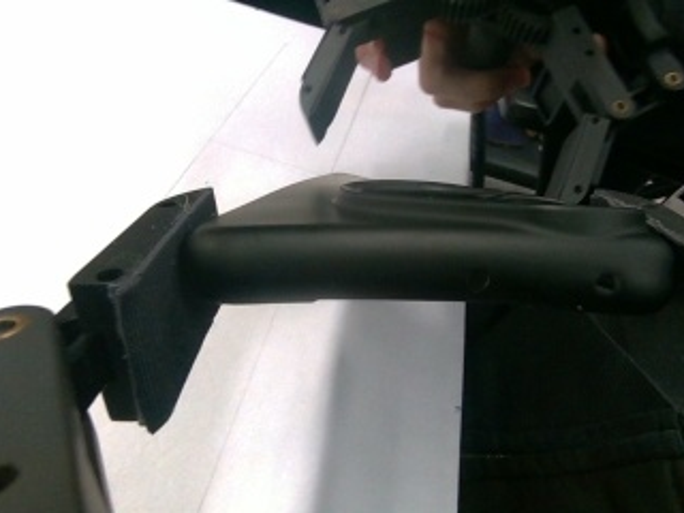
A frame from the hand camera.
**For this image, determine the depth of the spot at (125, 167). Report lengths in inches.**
12.4 inches, roughly.

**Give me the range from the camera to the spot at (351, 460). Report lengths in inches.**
8.5 inches, roughly.

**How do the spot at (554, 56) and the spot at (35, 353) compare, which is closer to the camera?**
Pretty sure it's the spot at (35, 353).

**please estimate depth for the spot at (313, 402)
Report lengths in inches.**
The depth is 9.1 inches.

